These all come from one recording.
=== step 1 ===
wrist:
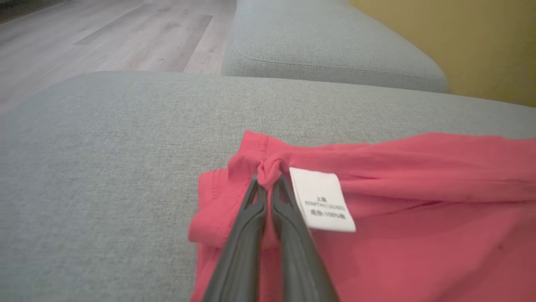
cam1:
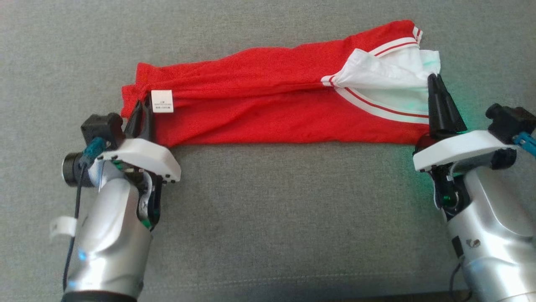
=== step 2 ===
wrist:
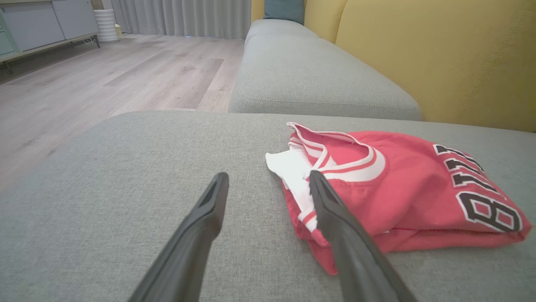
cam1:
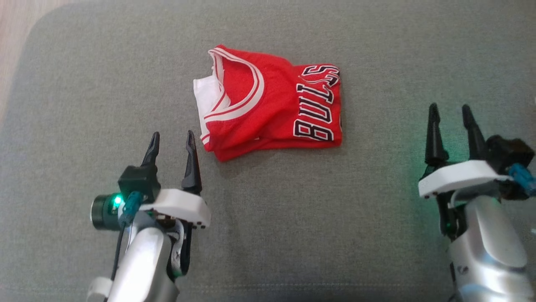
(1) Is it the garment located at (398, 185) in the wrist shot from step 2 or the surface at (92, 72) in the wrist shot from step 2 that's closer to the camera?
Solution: garment located at (398, 185) in the wrist shot from step 2
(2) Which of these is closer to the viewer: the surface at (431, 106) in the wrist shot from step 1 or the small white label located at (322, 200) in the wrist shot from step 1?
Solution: small white label located at (322, 200) in the wrist shot from step 1
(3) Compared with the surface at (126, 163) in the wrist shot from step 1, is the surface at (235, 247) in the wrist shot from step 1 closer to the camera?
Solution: Yes.
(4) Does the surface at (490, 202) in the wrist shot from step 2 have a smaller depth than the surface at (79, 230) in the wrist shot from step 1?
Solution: No.
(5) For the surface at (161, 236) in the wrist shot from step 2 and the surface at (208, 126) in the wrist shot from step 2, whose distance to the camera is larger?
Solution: surface at (208, 126) in the wrist shot from step 2
